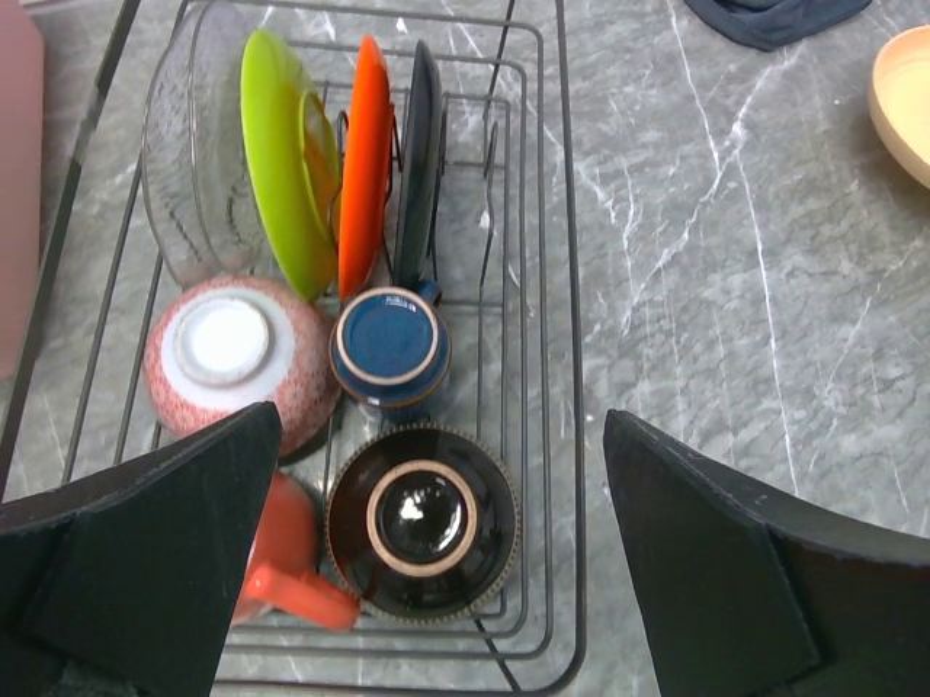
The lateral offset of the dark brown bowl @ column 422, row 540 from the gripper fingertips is 0.014 metres left.
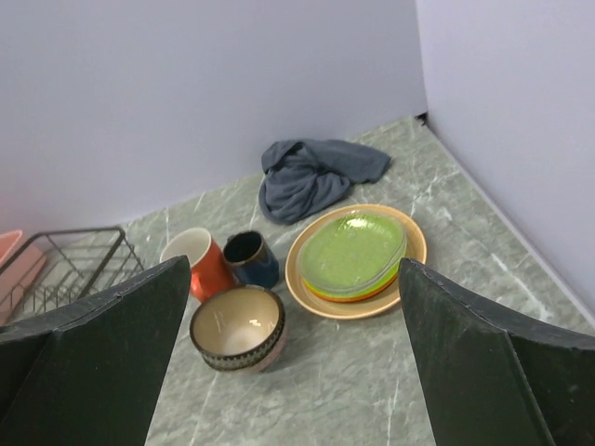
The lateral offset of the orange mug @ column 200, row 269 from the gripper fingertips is 0.138 metres left.
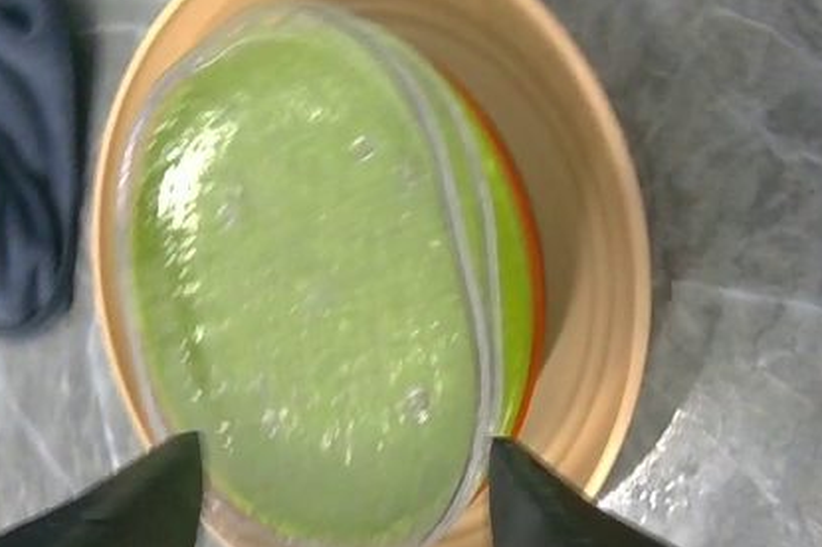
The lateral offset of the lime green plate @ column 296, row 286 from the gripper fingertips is 0.016 metres left.
